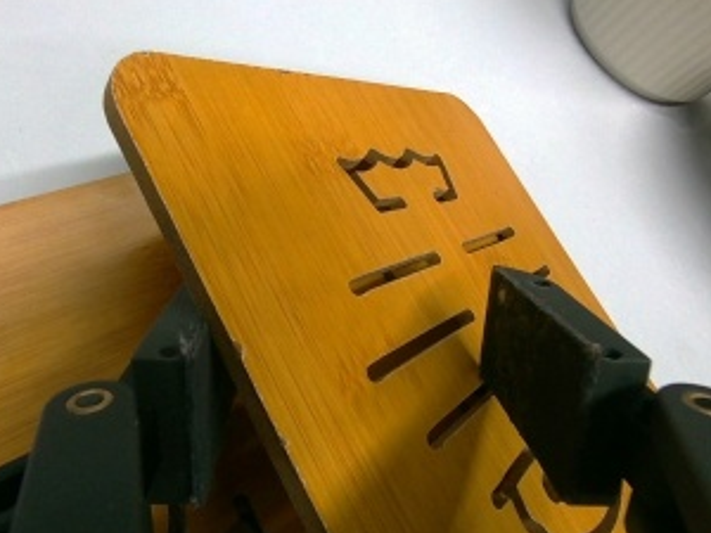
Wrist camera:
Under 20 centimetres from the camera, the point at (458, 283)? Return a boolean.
True
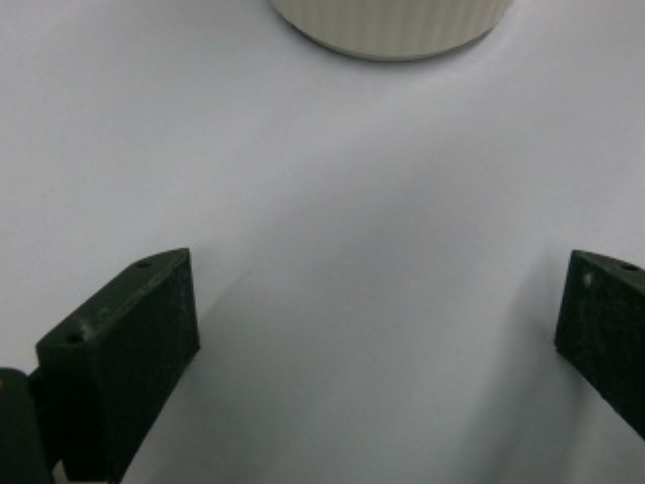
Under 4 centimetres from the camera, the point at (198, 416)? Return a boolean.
False
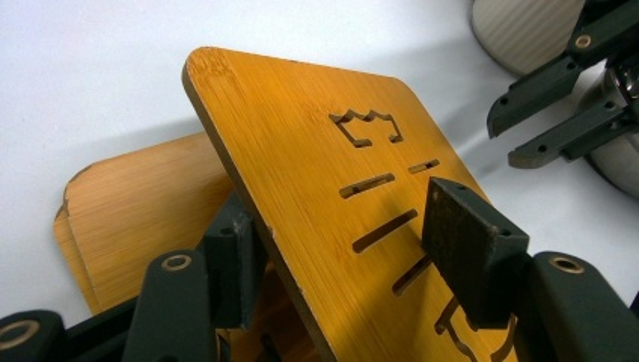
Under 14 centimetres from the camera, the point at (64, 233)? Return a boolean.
True
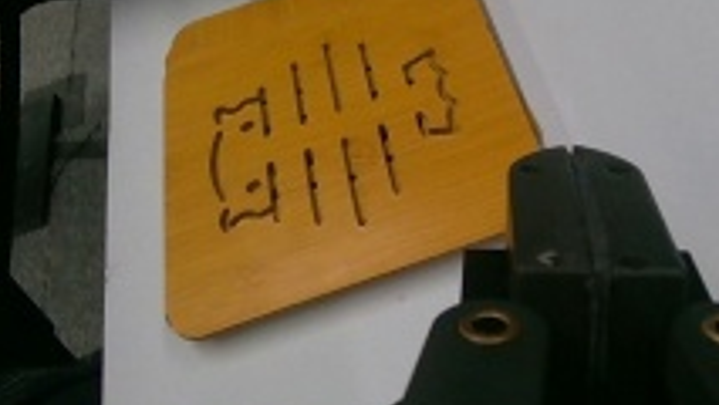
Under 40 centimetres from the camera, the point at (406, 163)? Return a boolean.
True
